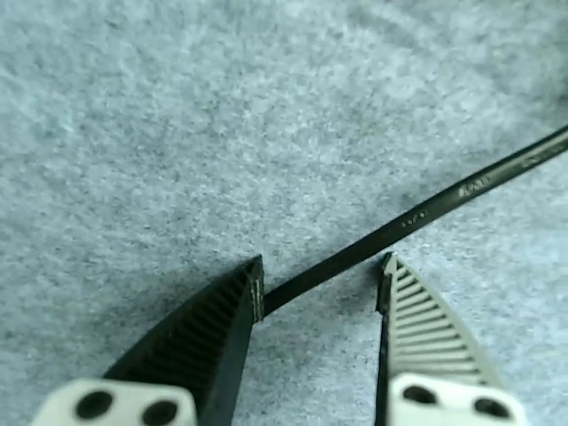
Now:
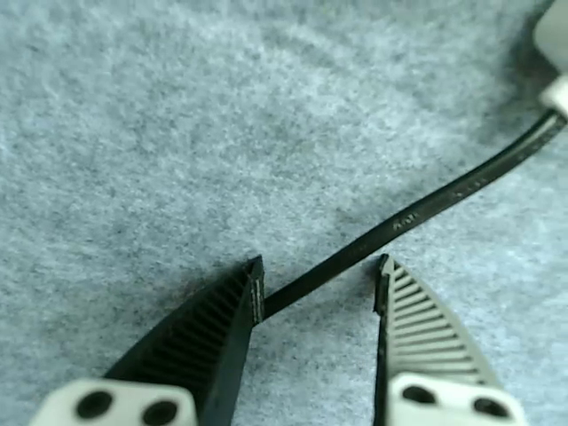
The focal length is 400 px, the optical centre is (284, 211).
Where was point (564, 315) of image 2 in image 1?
out of view
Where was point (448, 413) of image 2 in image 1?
on the gripper
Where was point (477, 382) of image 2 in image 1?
on the gripper
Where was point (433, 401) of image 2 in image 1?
on the gripper
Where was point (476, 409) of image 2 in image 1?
on the gripper
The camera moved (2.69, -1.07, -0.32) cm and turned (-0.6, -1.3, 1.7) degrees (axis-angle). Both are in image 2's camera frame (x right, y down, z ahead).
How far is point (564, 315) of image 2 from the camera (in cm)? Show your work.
In image 1: out of view, so can't triangulate
Depth ≈ 14.0 cm
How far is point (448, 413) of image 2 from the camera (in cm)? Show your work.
In image 1: it moves with the camera, so can't triangulate
Depth ≈ 7.2 cm
